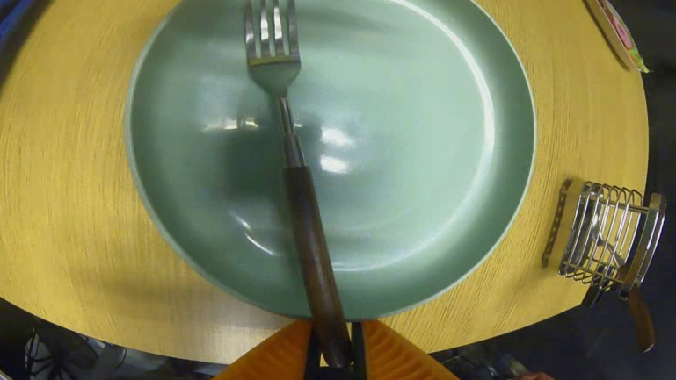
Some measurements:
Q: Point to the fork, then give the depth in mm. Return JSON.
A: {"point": [290, 160], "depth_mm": 121}
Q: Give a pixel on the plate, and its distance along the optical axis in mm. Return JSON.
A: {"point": [439, 81], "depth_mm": 147}
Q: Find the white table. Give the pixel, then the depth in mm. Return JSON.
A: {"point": null, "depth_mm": null}
